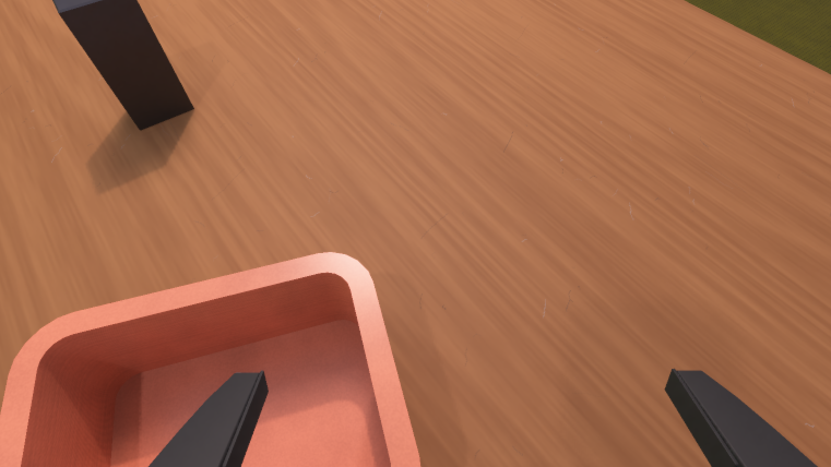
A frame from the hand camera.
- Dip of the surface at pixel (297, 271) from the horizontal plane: 0°
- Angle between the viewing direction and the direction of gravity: 33°
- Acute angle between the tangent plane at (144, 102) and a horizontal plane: 90°
